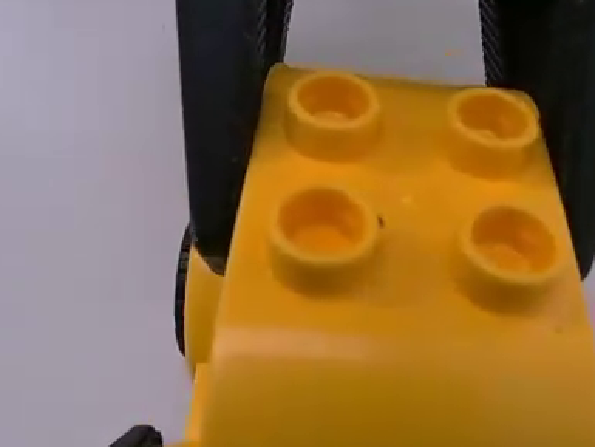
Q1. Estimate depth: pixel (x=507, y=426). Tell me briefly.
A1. Estimated at 4.8 centimetres.

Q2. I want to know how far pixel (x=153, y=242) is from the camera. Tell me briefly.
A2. Estimated at 13.4 centimetres.

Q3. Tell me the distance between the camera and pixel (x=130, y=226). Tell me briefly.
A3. Roughly 13.7 centimetres.

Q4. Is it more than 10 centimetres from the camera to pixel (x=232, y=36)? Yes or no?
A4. No.

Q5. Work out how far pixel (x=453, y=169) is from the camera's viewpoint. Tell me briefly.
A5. 6.2 centimetres, roughly.

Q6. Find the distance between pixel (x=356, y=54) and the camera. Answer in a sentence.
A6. I'd say 17.4 centimetres.

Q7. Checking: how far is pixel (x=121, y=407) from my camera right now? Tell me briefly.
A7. About 11.1 centimetres from the camera.

